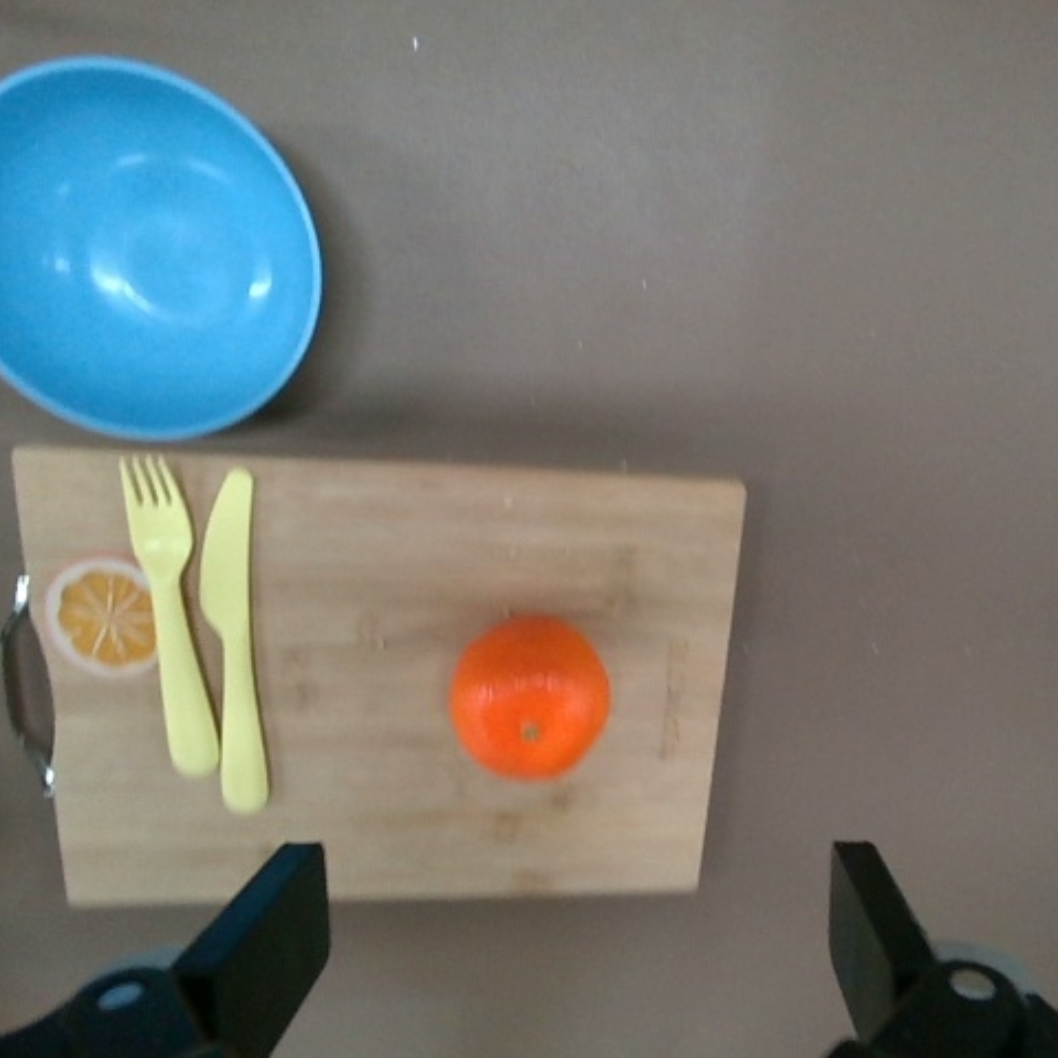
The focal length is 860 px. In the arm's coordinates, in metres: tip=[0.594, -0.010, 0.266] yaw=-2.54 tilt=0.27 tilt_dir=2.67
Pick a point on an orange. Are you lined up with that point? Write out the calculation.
Orange: pixel (532, 682)
Spot straight below the gripper: (541, 500)
Offset right in the picture ≈ -0.009 m
Offset up in the picture ≈ -0.065 m
Picture right, in the arm's axes = (cos(yaw), sin(yaw)) = (cos(-2.54), sin(-2.54)) = (-0.824, -0.566)
Picture up, in the arm's axes = (-sin(yaw), cos(yaw)) = (0.566, -0.824)
Move = offset right × picture right + offset up × picture up = -0.009 × (-0.824, -0.566) + (-0.065) × (0.566, -0.824) = (-0.029, 0.059) m
New position = tip + move = (0.594, -0.010) + (-0.029, 0.059) = (0.565, 0.049) m
Length of the move = √((-0.029)² + 0.059²) = 0.066 m
Lined up (within 0.02 m)? 0.066 ≥ 0.02, so no
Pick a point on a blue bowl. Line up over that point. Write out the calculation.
Blue bowl: pixel (126, 247)
Spot straight below the gripper: (541, 500)
Offset right in the picture ≈ -0.164 m
Offset up in the picture ≈ 0.118 m
Picture right, in the arm's axes = (cos(yaw), sin(yaw)) = (cos(-2.54), sin(-2.54)) = (-0.824, -0.566)
Picture up, in the arm's axes = (-sin(yaw), cos(yaw)) = (0.566, -0.824)
Move = offset right × picture right + offset up × picture up = -0.164 × (-0.824, -0.566) + 0.118 × (0.566, -0.824) = (0.202, -0.004) m
New position = tip + move = (0.594, -0.010) + (0.202, -0.004) = (0.796, -0.014) m
Length of the move = √(0.202² + (-0.004)²) = 0.202 m
Already lined up (within 0.02 m)? 0.202 ≥ 0.02, so no
